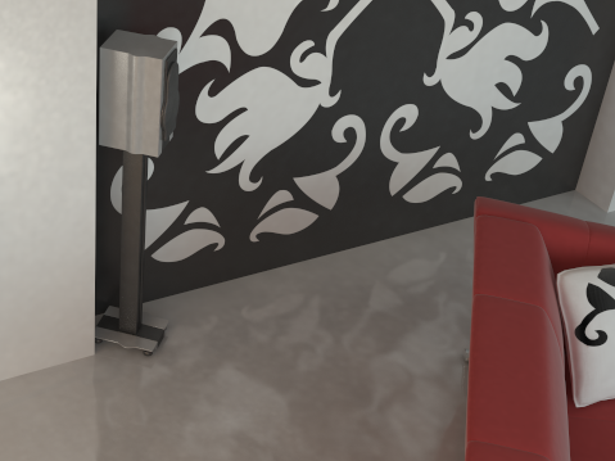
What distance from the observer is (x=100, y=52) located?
131 inches

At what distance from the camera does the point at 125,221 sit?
368cm

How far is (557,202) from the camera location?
509 centimetres

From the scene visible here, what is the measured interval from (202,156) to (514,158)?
60.0 inches

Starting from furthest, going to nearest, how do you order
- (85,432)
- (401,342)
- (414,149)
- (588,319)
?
(414,149), (401,342), (85,432), (588,319)

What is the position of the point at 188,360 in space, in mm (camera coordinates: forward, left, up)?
(3908, 413, -449)

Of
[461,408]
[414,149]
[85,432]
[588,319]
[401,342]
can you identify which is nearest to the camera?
[588,319]

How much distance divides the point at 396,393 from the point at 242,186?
0.92 metres

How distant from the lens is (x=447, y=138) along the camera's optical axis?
4563 mm

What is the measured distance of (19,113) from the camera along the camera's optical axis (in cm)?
322

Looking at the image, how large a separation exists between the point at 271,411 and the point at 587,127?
209 cm

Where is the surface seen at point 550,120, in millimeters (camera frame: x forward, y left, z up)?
(4843, -995, 451)

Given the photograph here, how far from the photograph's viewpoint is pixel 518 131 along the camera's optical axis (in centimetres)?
477

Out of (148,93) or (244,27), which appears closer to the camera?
(148,93)

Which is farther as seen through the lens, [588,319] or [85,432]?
[85,432]

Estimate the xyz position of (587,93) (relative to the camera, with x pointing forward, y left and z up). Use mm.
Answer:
(4878, -1151, 563)

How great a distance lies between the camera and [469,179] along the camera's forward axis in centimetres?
477

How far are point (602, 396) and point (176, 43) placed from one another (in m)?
1.62

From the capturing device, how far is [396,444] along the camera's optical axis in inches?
145

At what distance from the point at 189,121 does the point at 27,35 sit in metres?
0.82

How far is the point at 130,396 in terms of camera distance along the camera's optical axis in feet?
12.2

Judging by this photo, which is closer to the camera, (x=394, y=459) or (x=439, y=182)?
(x=394, y=459)

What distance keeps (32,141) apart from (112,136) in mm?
274
